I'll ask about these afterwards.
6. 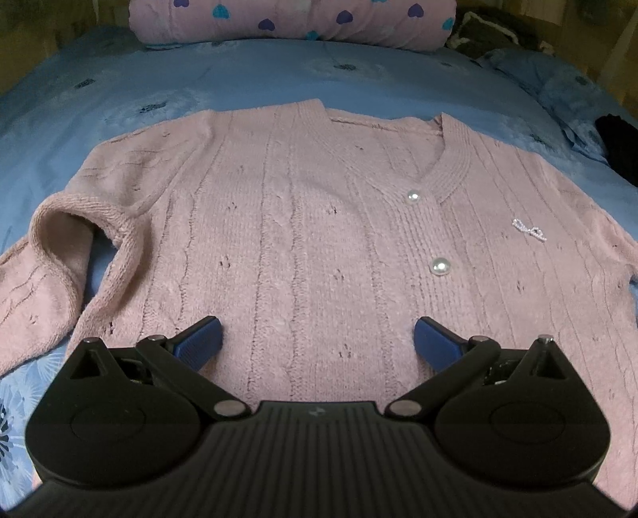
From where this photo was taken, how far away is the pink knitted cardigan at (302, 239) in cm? Around 19.6 cm.
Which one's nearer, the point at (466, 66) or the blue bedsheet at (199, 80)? The blue bedsheet at (199, 80).
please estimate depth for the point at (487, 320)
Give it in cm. Around 16.1 cm.
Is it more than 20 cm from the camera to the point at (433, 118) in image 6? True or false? True.
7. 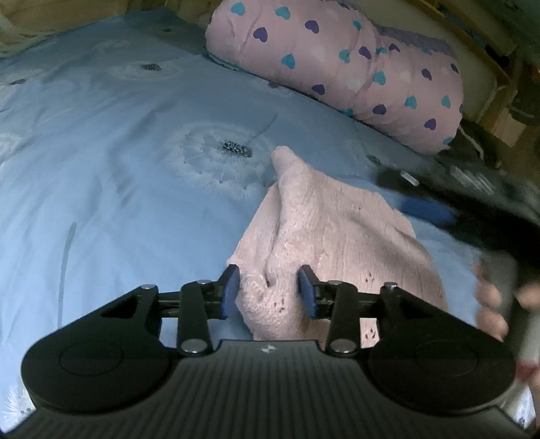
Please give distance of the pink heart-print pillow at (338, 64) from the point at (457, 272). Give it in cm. Around 59.2 cm.
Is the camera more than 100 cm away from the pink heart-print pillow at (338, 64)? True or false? False.
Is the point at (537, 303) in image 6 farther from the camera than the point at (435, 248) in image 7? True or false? False.
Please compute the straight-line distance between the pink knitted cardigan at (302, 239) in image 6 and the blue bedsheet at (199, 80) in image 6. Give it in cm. Around 40.0 cm.
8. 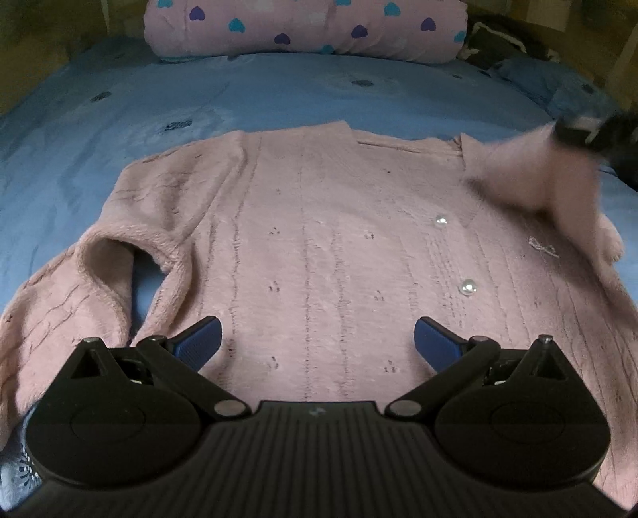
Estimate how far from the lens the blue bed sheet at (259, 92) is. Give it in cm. Around 45.7 cm.
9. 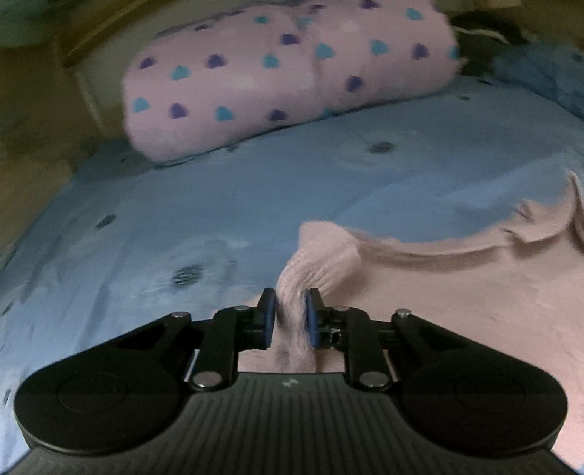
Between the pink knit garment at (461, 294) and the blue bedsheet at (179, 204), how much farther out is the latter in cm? Around 32.2 cm.
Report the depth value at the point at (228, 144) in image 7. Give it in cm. Around 36.8 cm.
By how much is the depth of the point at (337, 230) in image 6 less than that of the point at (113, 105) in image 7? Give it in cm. 13.7 cm.
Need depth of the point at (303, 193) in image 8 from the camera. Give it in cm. Around 26.0 cm.
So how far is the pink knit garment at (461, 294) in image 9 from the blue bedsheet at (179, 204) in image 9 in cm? Around 46.9 cm.
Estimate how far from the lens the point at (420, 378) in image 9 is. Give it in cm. Around 5.8 cm.
